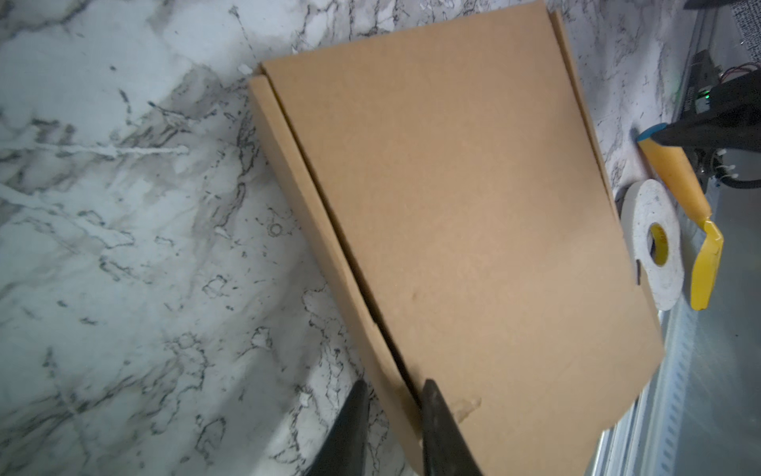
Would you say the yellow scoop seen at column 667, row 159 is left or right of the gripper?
Right.
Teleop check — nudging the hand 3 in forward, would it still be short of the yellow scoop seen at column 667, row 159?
Yep.
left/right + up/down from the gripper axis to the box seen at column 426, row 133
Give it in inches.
0.6 in right, 3.1 in up.
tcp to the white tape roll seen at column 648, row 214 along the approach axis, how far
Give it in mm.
179 mm.
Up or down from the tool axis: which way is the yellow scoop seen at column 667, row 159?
Up.
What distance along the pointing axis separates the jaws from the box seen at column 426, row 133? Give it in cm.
4.8 cm.
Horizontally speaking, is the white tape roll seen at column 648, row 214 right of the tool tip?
Yep.
